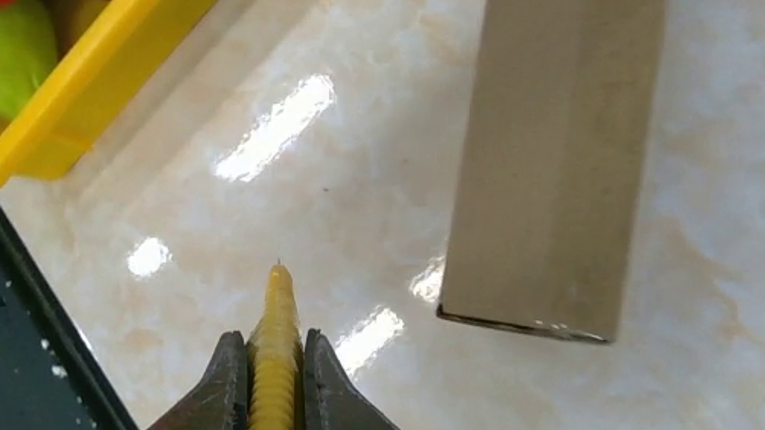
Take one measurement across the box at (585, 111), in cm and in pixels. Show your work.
Actual span ≈ 4.9 cm
Endpoints: (473, 94), (649, 122)
Span in the image = √((649 − 473)² + (122 − 94)²) = 178 px
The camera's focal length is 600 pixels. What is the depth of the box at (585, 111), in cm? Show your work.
Distance from the camera = focal length × actual span / span in the image = 600 × 4.9 / 178 = 16.5 cm
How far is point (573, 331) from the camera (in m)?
0.171
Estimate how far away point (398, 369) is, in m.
0.278
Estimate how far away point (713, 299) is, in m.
0.239
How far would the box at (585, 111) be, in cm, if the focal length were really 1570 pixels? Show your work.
Distance from the camera = focal length × actual span / span in the image = 1570 × 4.9 / 178 = 43.2 cm
